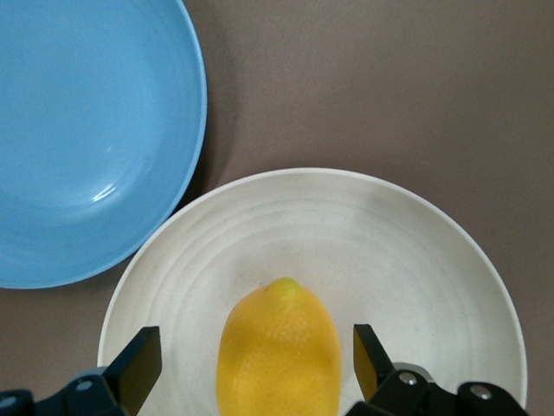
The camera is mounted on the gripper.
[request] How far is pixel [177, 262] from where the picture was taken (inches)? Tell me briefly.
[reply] Approximately 7.1 in.
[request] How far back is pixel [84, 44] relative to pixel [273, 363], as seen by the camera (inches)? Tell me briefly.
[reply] by 1.9 in
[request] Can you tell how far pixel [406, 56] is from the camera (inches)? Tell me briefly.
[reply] Approximately 7.6 in.
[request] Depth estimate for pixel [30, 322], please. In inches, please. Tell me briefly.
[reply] The camera is 7.9 in from pixel [30, 322].
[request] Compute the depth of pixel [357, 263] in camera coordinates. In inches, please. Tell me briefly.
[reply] About 7.6 in.
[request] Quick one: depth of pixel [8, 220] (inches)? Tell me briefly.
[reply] The camera is 7.3 in from pixel [8, 220].
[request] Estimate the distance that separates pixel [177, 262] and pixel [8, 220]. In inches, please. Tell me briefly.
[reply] Roughly 3.9 in in a straight line.
